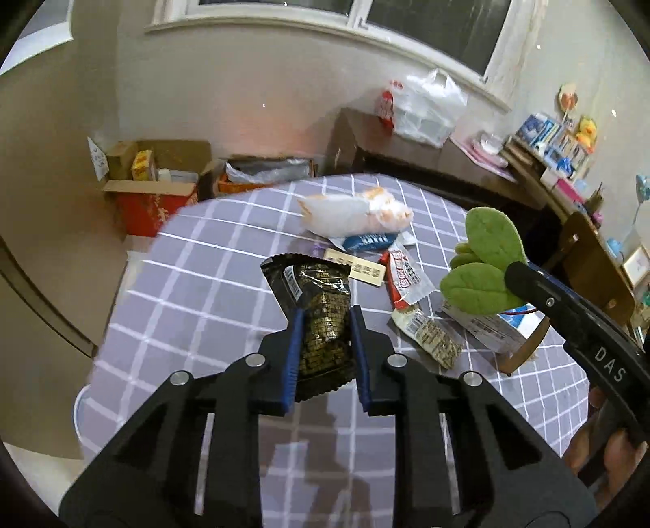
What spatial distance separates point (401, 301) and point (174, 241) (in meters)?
0.208

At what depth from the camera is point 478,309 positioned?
0.497ft

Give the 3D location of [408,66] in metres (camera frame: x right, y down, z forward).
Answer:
(0.315, -0.716, 0.729)

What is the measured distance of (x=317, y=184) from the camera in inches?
12.34

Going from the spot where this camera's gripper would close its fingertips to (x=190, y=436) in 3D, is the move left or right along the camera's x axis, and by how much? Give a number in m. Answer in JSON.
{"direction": "left", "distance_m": 0.041}

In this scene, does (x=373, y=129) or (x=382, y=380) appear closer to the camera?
(x=382, y=380)

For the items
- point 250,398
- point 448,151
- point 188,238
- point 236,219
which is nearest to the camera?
point 250,398

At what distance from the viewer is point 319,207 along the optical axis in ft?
0.715

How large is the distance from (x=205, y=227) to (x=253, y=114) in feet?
2.741

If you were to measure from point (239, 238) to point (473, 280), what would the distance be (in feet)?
0.649

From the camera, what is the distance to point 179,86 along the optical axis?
69.2cm

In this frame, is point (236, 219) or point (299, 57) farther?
point (299, 57)

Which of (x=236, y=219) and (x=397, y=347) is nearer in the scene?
(x=397, y=347)

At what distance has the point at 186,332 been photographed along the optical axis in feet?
0.492

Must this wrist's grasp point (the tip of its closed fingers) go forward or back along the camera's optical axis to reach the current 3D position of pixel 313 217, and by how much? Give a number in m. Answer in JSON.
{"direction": "forward", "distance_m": 0.091}

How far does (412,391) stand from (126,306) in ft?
0.651

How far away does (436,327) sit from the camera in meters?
0.194

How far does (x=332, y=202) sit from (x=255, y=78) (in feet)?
2.754

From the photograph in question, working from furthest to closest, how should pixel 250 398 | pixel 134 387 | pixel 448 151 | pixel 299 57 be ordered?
pixel 448 151 > pixel 299 57 > pixel 134 387 > pixel 250 398

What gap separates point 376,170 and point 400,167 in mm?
67

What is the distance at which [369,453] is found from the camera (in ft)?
0.400

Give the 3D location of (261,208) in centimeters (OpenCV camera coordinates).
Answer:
(-6.9, -4.6, 25.6)

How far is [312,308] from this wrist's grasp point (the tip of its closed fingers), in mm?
14

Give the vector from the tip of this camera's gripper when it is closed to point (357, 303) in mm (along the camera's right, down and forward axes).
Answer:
(26, 8, 74)

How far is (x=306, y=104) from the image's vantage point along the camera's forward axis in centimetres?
84.5

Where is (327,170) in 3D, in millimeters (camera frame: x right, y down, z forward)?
(1, -319, 946)

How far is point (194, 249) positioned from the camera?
0.650ft
